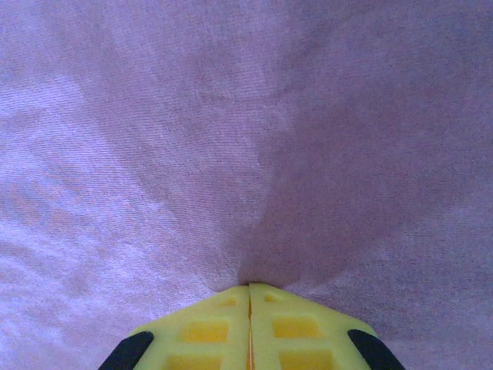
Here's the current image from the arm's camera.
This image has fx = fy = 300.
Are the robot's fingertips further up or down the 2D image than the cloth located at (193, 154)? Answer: down
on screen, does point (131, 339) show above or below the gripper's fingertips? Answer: below
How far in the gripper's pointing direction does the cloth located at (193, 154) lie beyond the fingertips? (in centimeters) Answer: 0.8
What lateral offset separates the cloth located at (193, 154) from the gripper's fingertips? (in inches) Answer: left 0.6
